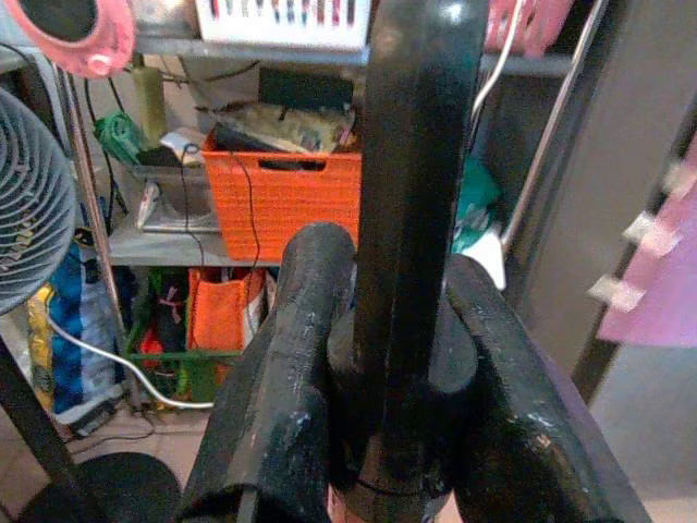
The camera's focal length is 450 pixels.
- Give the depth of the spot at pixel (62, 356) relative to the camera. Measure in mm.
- That's 911 mm.
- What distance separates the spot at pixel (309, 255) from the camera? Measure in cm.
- Estimated at 8.3 cm.
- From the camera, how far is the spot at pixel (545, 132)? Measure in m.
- Somewhere near 0.757 m.
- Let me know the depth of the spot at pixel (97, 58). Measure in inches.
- 22.8 in.
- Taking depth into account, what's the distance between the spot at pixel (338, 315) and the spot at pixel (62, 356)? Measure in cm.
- Around 104.5 cm, point to point.
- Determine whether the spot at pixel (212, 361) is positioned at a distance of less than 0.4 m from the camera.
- No.
